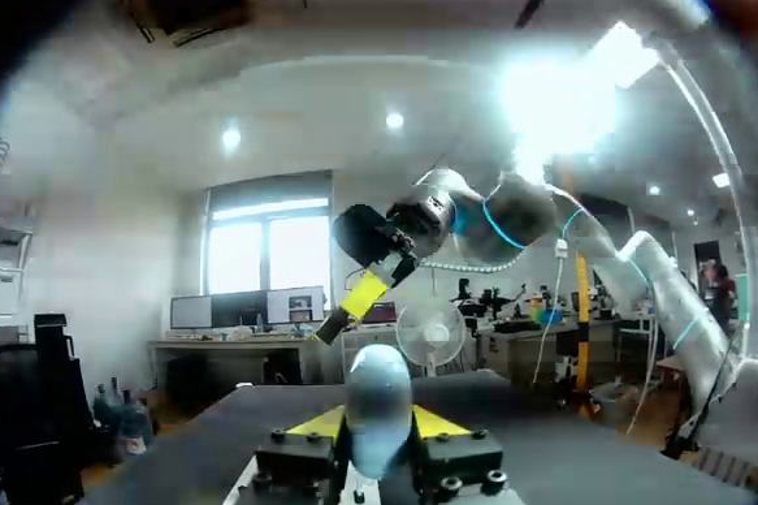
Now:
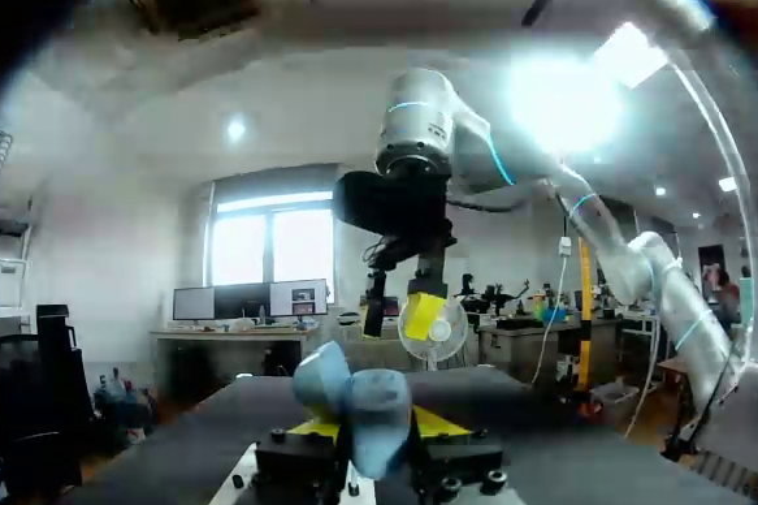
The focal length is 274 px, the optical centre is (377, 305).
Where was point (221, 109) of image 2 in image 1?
[217, 118]
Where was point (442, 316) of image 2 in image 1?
[440, 322]
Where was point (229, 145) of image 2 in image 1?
[225, 153]
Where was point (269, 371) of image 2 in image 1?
[268, 380]
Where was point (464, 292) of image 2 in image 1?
[461, 296]
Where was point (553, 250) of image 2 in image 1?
[549, 253]
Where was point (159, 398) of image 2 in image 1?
[158, 409]
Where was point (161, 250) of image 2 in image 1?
[159, 258]
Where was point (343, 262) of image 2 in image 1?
[340, 268]
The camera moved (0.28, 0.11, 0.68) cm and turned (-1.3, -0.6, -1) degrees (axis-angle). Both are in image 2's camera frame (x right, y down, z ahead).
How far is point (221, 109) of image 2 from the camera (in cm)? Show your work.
Match in image 1: (217, 118)
Lens distortion: too large to triangulate
Depth ≈ 162.8 cm
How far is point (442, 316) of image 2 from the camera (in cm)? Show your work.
Match in image 1: (440, 322)
Lens distortion: small
Corrected for the turn = (440, 322) rotated by (1.3, 0.6, 1) degrees = (443, 317)
Disparity in x = 443 - 442 = 1 px, too small to triangulate
Depth ≈ 124.1 cm
